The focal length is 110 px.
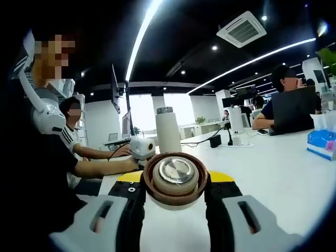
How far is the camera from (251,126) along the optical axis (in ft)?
5.72

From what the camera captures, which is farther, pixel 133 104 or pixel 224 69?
pixel 133 104

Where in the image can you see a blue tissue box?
(321, 141)

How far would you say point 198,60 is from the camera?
325.9cm

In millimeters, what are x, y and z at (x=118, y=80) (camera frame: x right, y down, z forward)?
(-2054, -1529, 3499)

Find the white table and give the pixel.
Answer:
(283, 168)

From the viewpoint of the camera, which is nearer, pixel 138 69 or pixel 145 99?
pixel 138 69

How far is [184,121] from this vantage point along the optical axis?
5510 mm

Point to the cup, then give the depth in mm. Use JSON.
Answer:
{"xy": [168, 131], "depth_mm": 305}

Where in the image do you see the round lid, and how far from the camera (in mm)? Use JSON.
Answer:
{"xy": [176, 178], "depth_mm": 85}

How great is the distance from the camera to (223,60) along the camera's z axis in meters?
3.19

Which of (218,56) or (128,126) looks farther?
(218,56)

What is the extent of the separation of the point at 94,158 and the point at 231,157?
0.83 m

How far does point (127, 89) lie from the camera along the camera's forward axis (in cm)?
108.3

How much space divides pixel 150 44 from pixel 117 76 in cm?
166.3

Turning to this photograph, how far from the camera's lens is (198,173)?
9.3cm

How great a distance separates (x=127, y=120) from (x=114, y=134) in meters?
2.15

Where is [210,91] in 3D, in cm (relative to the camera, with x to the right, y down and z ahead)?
(207.2, -173.8, 590.2)

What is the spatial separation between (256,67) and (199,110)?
367.8cm

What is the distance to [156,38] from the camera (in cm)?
206.5

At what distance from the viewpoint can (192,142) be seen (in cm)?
79.0
